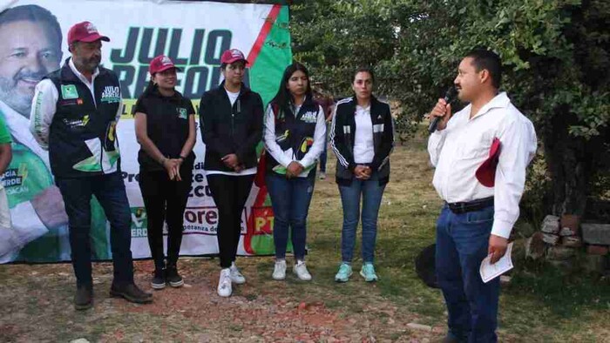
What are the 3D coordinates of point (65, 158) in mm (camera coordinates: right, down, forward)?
(-1697, -90, 4629)

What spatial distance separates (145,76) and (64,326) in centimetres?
239

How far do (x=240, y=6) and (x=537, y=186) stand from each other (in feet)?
11.2

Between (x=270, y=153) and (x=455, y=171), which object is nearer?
(x=455, y=171)

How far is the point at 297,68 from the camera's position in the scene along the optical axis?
5.46 m

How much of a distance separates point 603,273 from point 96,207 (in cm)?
448

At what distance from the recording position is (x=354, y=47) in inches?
232

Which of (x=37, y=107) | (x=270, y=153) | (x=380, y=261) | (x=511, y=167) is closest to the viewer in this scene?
(x=511, y=167)

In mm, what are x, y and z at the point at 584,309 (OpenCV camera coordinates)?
(2179, 1077, 5090)

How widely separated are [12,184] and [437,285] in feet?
12.4

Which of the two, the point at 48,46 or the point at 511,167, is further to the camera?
the point at 48,46

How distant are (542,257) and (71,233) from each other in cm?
402

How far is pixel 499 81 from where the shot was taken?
3.70m

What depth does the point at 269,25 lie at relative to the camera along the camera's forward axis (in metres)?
6.07

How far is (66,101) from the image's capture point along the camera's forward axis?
15.1ft

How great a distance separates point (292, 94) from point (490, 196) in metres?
2.36

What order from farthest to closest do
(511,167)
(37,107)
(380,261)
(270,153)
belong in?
(380,261), (270,153), (37,107), (511,167)

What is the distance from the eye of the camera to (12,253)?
575 centimetres

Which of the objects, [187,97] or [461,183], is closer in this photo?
[461,183]

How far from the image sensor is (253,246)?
20.3 ft

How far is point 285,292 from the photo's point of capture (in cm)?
541

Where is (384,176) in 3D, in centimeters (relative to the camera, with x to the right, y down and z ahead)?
(67, 4, 551)

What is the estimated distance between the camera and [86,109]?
15.4ft
